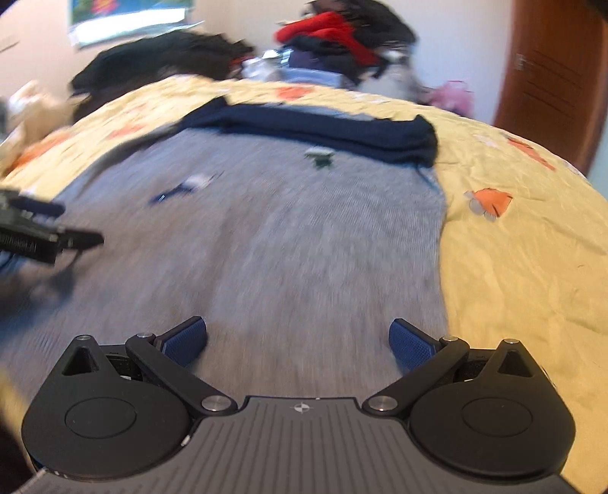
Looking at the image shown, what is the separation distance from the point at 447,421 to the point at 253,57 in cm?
115.4

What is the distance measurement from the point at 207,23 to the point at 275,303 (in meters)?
3.11

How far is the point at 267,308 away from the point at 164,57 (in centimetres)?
103.9

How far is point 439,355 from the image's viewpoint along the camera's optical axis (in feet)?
0.25

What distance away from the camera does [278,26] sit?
2072mm

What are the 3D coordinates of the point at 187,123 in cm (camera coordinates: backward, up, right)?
(-38.2, 20.3, -17.5)

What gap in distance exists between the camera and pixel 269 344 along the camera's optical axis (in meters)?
0.14

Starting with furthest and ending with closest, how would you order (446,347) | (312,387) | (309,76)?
(309,76) → (312,387) → (446,347)

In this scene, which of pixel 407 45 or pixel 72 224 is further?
pixel 407 45

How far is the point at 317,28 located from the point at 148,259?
6.110 ft

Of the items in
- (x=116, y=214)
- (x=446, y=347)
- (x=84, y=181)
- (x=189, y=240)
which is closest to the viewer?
(x=446, y=347)

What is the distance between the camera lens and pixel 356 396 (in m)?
0.12

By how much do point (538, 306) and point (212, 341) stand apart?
0.23 metres

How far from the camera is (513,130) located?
1.63m

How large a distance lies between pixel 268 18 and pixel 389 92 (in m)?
1.61

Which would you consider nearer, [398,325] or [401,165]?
[398,325]

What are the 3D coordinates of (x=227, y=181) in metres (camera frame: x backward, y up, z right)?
(-0.264, 0.071, -0.071)

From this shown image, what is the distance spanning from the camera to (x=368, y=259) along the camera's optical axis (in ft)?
0.62

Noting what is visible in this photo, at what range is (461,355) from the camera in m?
0.07

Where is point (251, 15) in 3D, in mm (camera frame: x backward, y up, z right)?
(-2085, 2440, -501)

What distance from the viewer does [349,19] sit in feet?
4.55

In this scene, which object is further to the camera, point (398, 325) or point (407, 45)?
point (407, 45)

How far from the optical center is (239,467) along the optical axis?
38mm
